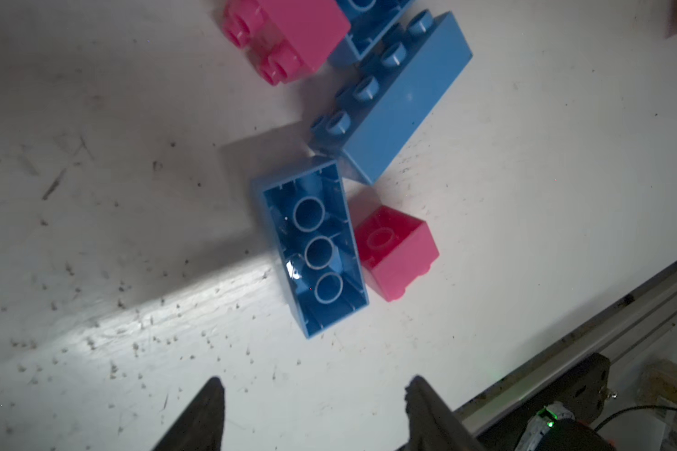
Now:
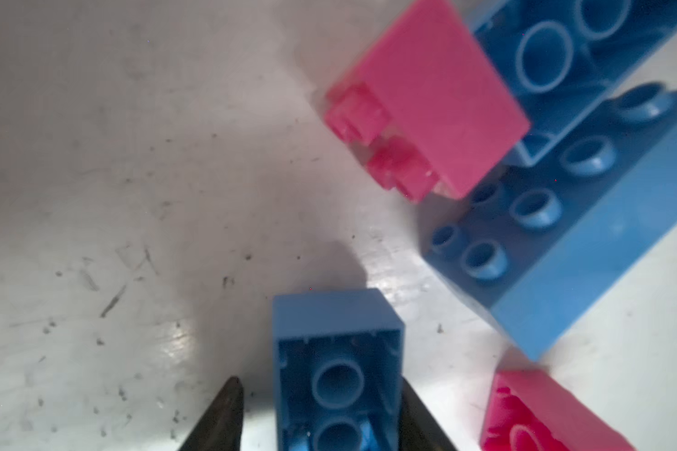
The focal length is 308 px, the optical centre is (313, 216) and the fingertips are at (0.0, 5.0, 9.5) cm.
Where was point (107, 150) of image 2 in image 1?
[36, 48]
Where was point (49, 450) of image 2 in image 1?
out of view
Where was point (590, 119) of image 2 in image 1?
[392, 32]
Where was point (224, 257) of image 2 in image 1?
[152, 144]
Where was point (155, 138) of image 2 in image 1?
[81, 40]
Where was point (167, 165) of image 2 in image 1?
[94, 63]
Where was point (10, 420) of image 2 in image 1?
out of view
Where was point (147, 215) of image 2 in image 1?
[79, 107]
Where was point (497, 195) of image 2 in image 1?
[347, 91]
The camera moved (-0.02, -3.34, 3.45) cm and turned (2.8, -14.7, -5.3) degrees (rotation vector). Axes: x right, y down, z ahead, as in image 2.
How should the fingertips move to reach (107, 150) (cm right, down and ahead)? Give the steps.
In image 1: (36, 48)
Lens distortion: small, but non-square pixels can throw off triangulation
Depth: about 7.8 cm
Right of the camera = (x - centre x) * depth / focal length = (107 - 313) * 7.8 / 308 = -5.2 cm
Down from the camera = (y - centre y) * depth / focal length = (150 - 216) * 7.8 / 308 = -1.7 cm
From the fingertips = (right, down, depth) - fingertips = (-5.2, -1.7, 7.8) - (0.0, 5.0, 9.5) = (-5.2, -6.7, -1.7) cm
Would closing now pinch that exact spot? no
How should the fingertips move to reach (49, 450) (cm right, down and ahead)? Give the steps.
In image 1: out of view, so can't triangulate
Depth: about 9.3 cm
Right of the camera: about -8.0 cm
Down from the camera: about 6.7 cm
From the fingertips = (right, down, depth) - fingertips = (-8.0, 6.7, 9.3) - (0.0, 5.0, 9.5) = (-8.0, 1.7, -0.2) cm
Would closing now pinch that exact spot? no
